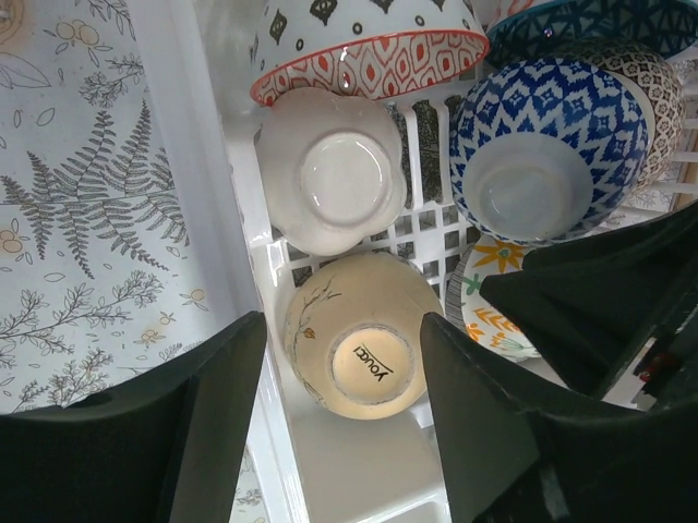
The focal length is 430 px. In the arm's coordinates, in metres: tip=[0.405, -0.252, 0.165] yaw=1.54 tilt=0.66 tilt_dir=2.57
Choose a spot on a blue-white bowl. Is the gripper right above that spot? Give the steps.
Blue-white bowl: pixel (549, 133)
Where the gripper would land: (276, 246)
Offset right in the image ~ 0.129 m
Offset up in the image ~ 0.062 m
Image right, in the arm's axes = (cos(yaw), sin(yaw)) = (cos(1.54), sin(1.54)) = (0.031, 1.000)
Image up, in the arm's axes = (-sin(yaw), cos(yaw)) = (-1.000, 0.031)
Move = offset right * image right + offset up * image up = 0.129 * (0.031, 1.000) + 0.062 * (-1.000, 0.031) = (-0.058, 0.131) m
Target = tip + move = (0.405, -0.252) + (-0.058, 0.131) = (0.347, -0.121) m
Distance to move = sqrt((-0.058)**2 + 0.131**2) = 0.143 m
Lined up (within 0.02 m)? 0.143 >= 0.02, so no
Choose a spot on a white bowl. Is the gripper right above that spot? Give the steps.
White bowl: pixel (328, 147)
Where the gripper would land: (276, 246)
Offset right in the image ~ 0.024 m
Offset up in the image ~ 0.055 m
Image right, in the arm's axes = (cos(yaw), sin(yaw)) = (cos(1.54), sin(1.54)) = (0.031, 1.000)
Image up, in the arm's axes = (-sin(yaw), cos(yaw)) = (-1.000, 0.031)
Move = offset right * image right + offset up * image up = 0.024 * (0.031, 1.000) + 0.055 * (-1.000, 0.031) = (-0.054, 0.026) m
Target = tip + move = (0.405, -0.252) + (-0.054, 0.026) = (0.351, -0.226) m
Distance to move = sqrt((-0.054)**2 + 0.026**2) = 0.060 m
Lined up (within 0.02 m)? 0.060 >= 0.02, so no
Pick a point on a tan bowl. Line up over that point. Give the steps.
Tan bowl: pixel (357, 313)
Where the gripper would land: (276, 246)
Offset right in the image ~ 0.037 m
Offset up in the image ~ -0.035 m
Image right, in the arm's axes = (cos(yaw), sin(yaw)) = (cos(1.54), sin(1.54)) = (0.031, 1.000)
Image up, in the arm's axes = (-sin(yaw), cos(yaw)) = (-1.000, 0.031)
Move = offset right * image right + offset up * image up = 0.037 * (0.031, 1.000) + (-0.035) * (-1.000, 0.031) = (0.036, 0.036) m
Target = tip + move = (0.405, -0.252) + (0.036, 0.036) = (0.441, -0.216) m
Distance to move = sqrt(0.036**2 + 0.036**2) = 0.051 m
Already lined up (within 0.02 m)? 0.051 >= 0.02, so no
